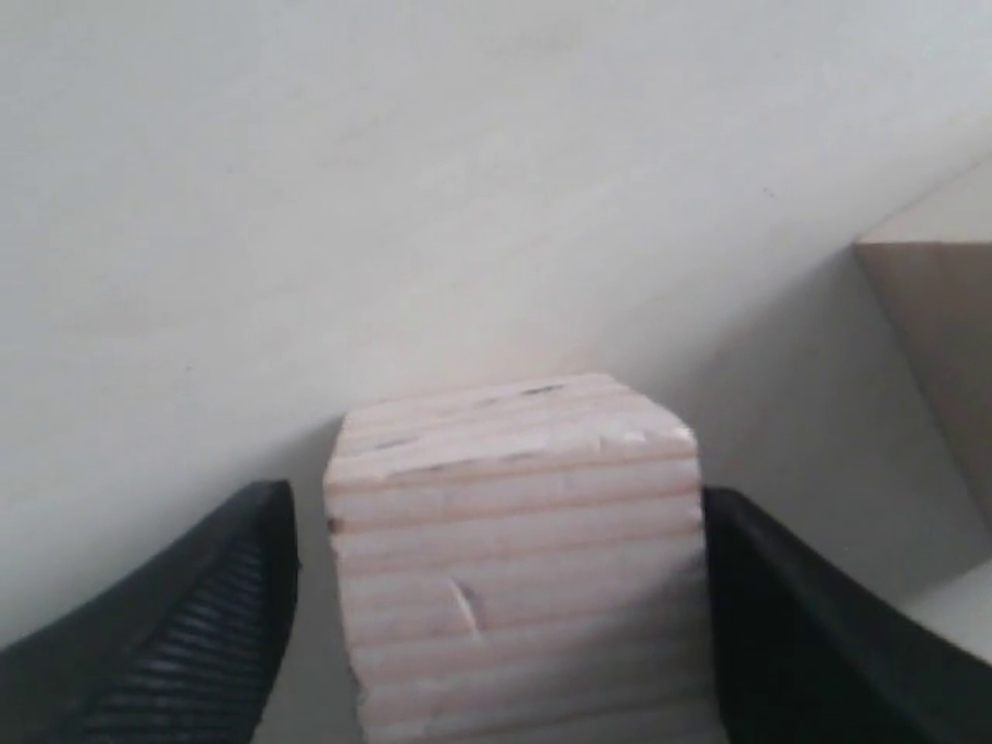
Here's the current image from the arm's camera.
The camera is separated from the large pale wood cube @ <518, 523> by 4 inches.
